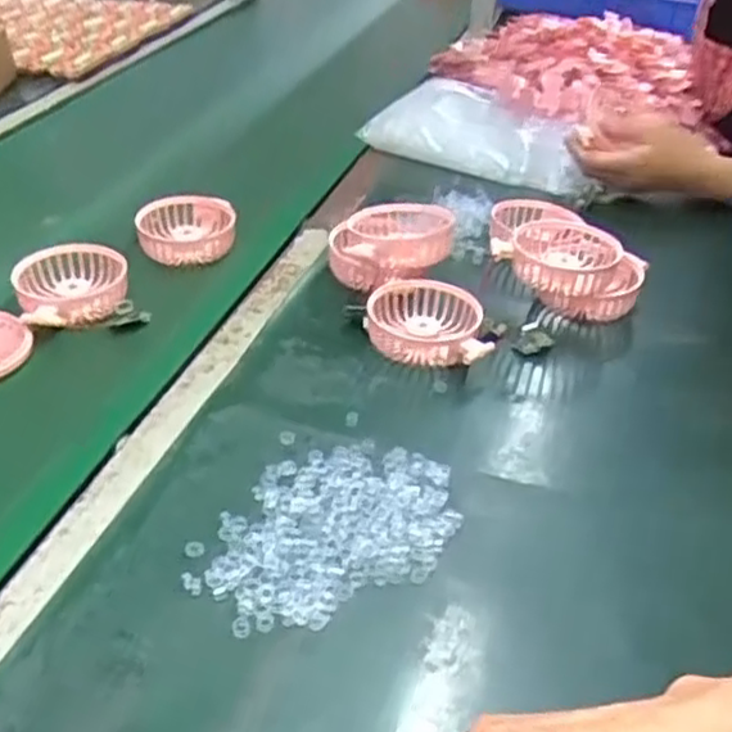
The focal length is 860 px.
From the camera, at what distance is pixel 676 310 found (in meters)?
0.736

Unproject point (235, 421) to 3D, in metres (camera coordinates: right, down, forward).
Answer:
(-0.090, 0.038, 0.589)

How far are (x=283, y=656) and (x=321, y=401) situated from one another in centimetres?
21.1

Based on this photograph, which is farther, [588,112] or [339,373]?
[588,112]

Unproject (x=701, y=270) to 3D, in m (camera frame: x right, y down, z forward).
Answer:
(0.310, -0.088, 0.787)

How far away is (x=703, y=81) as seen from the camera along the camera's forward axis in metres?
1.029

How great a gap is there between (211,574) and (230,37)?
3.483 feet

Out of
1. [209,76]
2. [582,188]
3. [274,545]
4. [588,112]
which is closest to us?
[274,545]

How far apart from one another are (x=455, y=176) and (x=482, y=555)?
555mm

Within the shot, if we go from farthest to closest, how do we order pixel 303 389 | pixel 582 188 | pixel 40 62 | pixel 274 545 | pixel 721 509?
pixel 40 62
pixel 582 188
pixel 303 389
pixel 721 509
pixel 274 545

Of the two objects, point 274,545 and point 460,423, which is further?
point 460,423

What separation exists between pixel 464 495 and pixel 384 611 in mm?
105

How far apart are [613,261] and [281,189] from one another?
82.7cm

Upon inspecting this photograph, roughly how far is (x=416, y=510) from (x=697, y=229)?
1.715 ft

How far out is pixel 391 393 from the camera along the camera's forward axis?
0.634 m

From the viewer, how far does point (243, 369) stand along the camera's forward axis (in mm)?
637

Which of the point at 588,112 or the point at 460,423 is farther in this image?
the point at 588,112

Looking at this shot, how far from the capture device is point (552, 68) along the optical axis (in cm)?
113.0

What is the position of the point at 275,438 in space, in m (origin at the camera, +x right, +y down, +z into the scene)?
(-0.061, 0.049, 0.579)

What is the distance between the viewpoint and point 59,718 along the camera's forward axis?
41.1 centimetres

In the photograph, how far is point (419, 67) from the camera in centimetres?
120.5

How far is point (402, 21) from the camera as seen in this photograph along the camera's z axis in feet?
3.563

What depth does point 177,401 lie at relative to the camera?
620 mm
